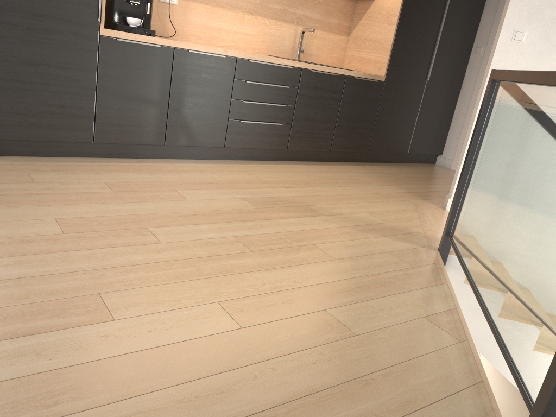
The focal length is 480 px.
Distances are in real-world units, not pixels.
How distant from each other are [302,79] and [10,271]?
2.87 metres

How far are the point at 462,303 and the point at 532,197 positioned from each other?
4.42 feet

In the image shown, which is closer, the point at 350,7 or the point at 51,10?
the point at 51,10

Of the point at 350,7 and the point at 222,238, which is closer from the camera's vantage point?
the point at 222,238

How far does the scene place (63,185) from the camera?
2.68m

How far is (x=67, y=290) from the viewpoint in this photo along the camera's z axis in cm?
167

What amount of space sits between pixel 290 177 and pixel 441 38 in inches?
91.9

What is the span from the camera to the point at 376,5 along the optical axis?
4.56m

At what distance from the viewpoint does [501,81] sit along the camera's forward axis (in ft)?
7.55

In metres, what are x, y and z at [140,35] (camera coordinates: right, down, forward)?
(-0.90, -1.14, 3.15)

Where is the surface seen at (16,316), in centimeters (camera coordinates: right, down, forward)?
(-81, 33, 149)

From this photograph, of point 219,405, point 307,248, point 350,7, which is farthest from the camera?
point 350,7

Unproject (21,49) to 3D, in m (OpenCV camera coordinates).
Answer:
(-1.49, -0.93, 2.81)

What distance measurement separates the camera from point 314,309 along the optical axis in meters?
1.85

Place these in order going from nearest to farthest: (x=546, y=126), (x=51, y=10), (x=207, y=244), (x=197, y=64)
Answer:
(x=546, y=126)
(x=207, y=244)
(x=51, y=10)
(x=197, y=64)

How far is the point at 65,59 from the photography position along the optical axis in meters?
2.95

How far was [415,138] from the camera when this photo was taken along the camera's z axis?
16.7 feet

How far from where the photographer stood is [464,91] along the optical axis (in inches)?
205

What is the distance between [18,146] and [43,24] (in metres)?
0.76

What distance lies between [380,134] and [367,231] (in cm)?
218

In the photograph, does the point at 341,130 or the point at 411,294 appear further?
the point at 341,130

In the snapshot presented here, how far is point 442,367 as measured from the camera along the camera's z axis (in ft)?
5.32

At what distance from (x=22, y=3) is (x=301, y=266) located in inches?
85.7
